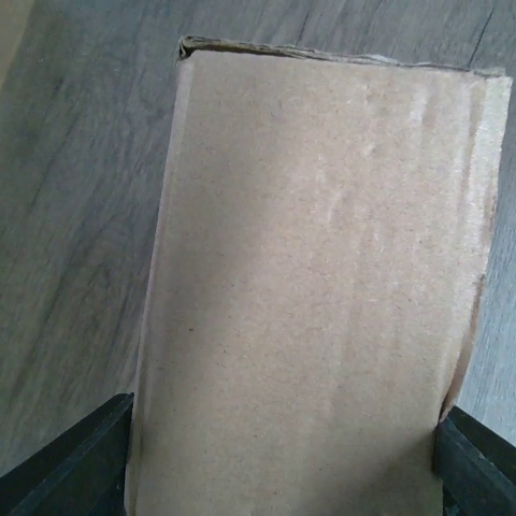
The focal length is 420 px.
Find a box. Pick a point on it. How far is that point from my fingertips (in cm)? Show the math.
Where the fingertips would meet: at (273, 415), depth: about 9.5 cm
Box: at (320, 270), depth: about 7.7 cm
Ahead = object depth - fingertip depth = 7.7 - 9.5 = -1.8 cm
Right of the fingertips: about 0.8 cm
Down from the fingertips: about -3.3 cm
Distance = sqrt(ahead^2 + right^2 + down^2) = sqrt((-1.8)^2 + 0.8^2 + (-3.3)^2) = 3.8 cm
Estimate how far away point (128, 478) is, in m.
0.081
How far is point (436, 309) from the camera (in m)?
0.075
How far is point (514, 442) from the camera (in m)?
0.222
